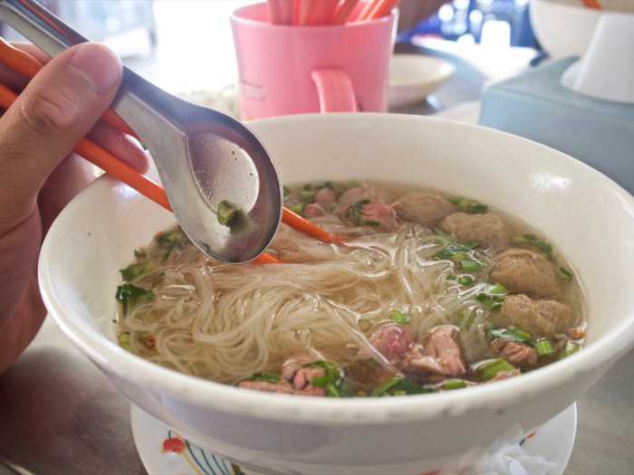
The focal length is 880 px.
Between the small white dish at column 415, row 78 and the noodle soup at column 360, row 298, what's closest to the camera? I'd say the noodle soup.
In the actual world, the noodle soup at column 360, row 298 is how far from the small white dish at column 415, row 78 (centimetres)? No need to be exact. They're about 27 centimetres apart.
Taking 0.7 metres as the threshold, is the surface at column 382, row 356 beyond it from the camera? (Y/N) N
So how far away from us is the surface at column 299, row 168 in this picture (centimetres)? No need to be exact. Its depth is about 37 centimetres.
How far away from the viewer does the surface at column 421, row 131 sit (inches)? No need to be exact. Approximately 14 inches.
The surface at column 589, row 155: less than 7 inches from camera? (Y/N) N
